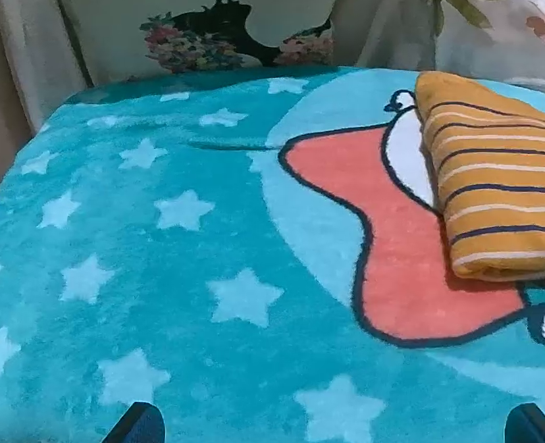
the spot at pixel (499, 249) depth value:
25.5 cm
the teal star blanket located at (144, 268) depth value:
32.6 cm
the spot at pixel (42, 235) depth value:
37.1 cm
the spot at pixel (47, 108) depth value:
54.5 cm
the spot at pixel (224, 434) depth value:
22.7 cm
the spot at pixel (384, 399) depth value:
22.8 cm
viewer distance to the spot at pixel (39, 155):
46.1 cm
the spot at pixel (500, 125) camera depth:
33.0 cm
